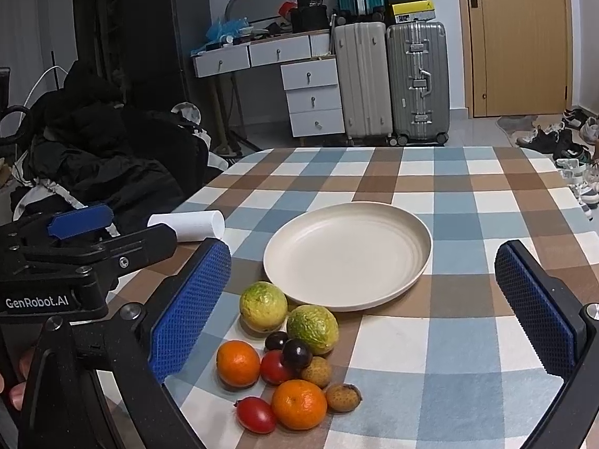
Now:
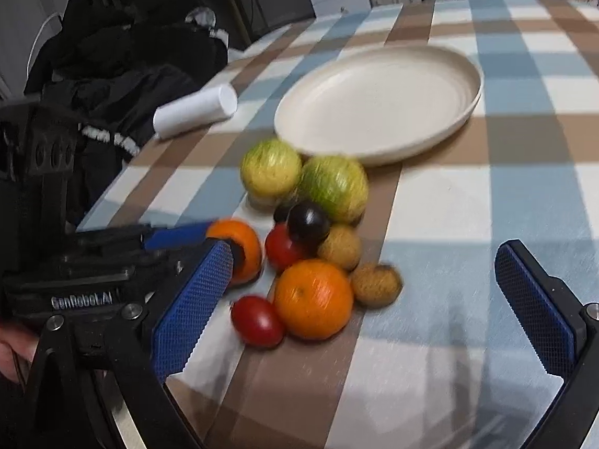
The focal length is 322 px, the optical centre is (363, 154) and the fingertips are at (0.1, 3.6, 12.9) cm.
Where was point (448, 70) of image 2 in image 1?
[406, 234]
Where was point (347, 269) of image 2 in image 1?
[322, 386]
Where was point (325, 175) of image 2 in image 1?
[311, 322]
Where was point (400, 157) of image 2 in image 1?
[363, 308]
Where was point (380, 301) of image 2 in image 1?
[346, 408]
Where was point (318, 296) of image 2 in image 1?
[305, 402]
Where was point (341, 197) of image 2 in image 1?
[321, 338]
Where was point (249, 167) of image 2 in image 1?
[248, 304]
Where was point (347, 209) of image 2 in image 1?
[325, 346]
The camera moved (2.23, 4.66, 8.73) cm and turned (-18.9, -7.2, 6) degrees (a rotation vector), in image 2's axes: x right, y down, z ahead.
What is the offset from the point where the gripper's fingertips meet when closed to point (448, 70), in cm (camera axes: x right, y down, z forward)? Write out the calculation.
Same point in image 1: (406, 234)
Lens distortion: too large to triangulate
Depth by eye ≈ 33.8 cm
Right of the camera ≈ 9.4 cm
Down from the camera ≈ -9.3 cm
Offset = (right, down, depth) − fingertips = (9.4, -9.3, 33.8) − (0.1, 3.6, 12.9) = (9.3, -12.9, 20.9) cm
Is that point where the fingertips would close? no
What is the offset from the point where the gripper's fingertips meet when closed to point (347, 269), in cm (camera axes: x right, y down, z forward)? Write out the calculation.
Same point in image 1: (322, 386)
Lens distortion: too large to triangulate
Depth by eye ≈ 18.3 cm
Right of the camera ≈ -1.0 cm
Down from the camera ≈ 6.8 cm
Offset = (right, down, depth) − fingertips = (-1.0, 6.8, 18.3) − (0.1, 3.6, 12.9) = (-1.1, 3.2, 5.4) cm
Is that point where the fingertips would close? no
